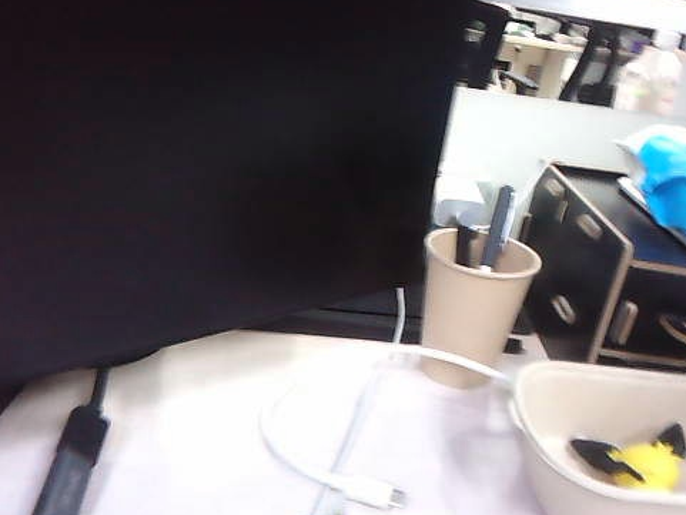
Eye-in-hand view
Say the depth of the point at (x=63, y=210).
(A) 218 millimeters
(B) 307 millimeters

(B) 307 millimeters

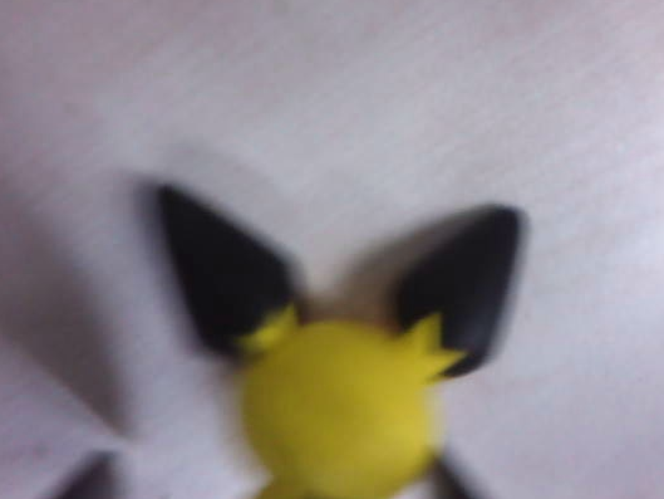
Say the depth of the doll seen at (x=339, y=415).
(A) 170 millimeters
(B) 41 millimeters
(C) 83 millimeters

(C) 83 millimeters

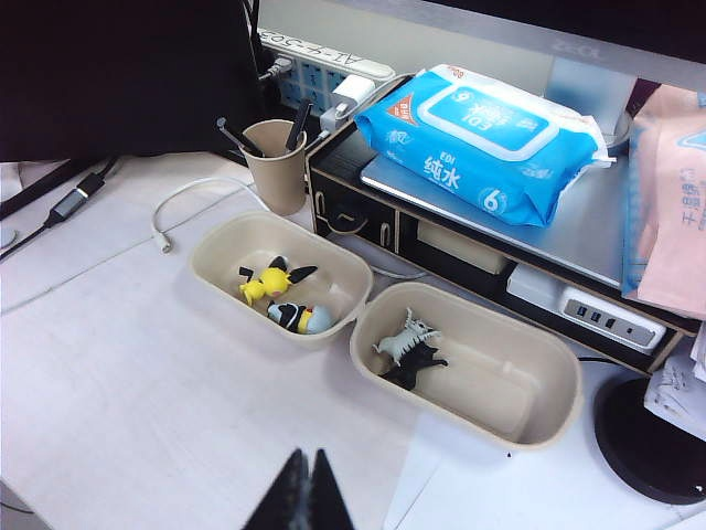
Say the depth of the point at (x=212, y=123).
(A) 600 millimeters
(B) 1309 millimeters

(A) 600 millimeters

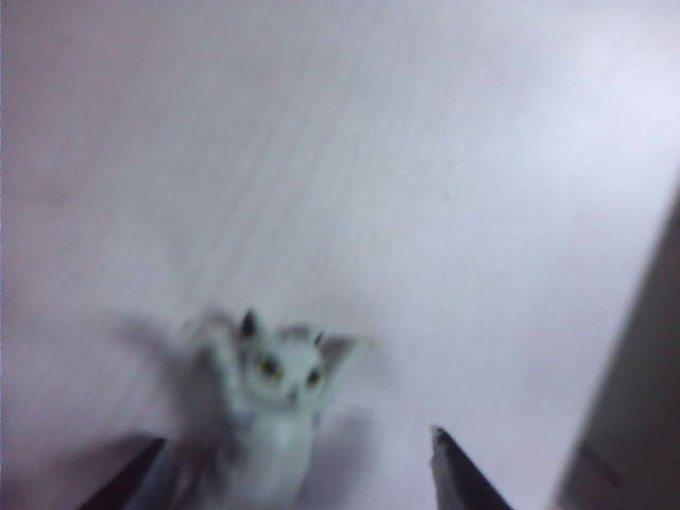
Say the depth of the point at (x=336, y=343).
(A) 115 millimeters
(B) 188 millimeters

(A) 115 millimeters

